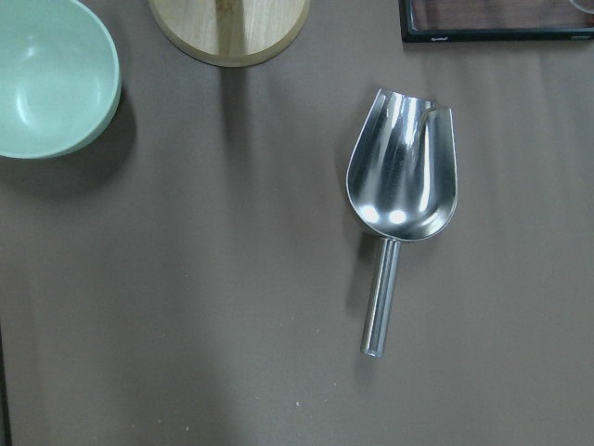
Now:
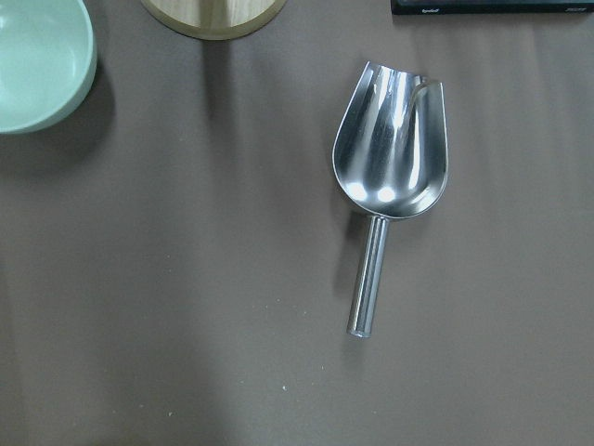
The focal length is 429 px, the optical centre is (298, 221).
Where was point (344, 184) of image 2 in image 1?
[357, 207]
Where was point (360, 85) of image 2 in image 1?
[373, 110]
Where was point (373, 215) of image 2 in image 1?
[385, 237]
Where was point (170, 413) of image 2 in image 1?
[187, 429]
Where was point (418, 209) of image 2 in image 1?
[428, 232]
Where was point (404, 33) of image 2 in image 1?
[414, 60]
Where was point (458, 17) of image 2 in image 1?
[466, 44]
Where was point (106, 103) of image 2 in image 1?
[128, 128]
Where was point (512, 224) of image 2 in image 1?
[520, 245]
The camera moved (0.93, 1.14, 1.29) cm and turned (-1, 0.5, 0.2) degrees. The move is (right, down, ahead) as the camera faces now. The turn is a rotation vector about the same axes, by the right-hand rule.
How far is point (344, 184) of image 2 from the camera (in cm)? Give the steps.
Match in image 1: (357, 207)
Lens distortion: small
Corrected for the turn = (357, 207) rotated by (1, -0.5, -0.2) degrees = (353, 199)
Disparity in y = 199 - 184 = 15 px
Pixels from centre = 199 - 221 = -22 px
Depth = (focal length × move down - pixels from centre × move ahead) / disparity = (429 × 1.14 - (-22) × 1.29) / 15 = (489.06 - (-28.38)) / 15 = 517.44 / 15 = 34.5 cm
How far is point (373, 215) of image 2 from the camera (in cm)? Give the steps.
Match in image 1: (385, 237)
Lens distortion: small
Corrected for the turn = (385, 237) rotated by (1, -0.5, -0.2) degrees = (381, 229)
Disparity in y = 229 - 215 = 14 px
Pixels from centre = 229 - 221 = 8 px
Depth = (focal length × move down - pixels from centre × move ahead) / disparity = (429 × 1.14 - 8 × 1.29) / 14 = (489.06 - 10.32) / 14 = 478.74 / 14 = 34.2 cm
